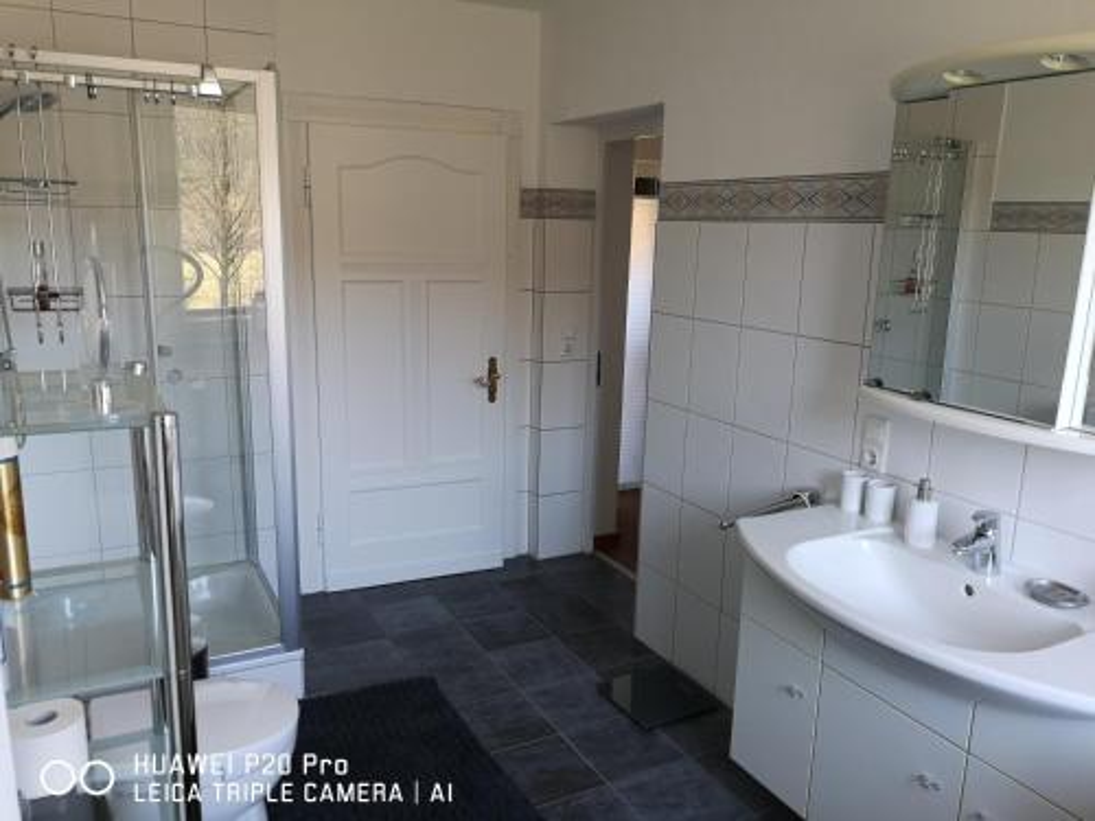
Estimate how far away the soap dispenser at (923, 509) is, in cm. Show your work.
Edge pixels: (925, 477), (918, 549)
Actual span ≈ 17.2 cm
Apparent span = sqrt((925 - 918)^2 + (549 - 477)^2) = 72 px
Focal length ≈ 850 px
Depth = focal length * actual span / apparent span = 850 * 17.2 / 72 = 203.1 cm
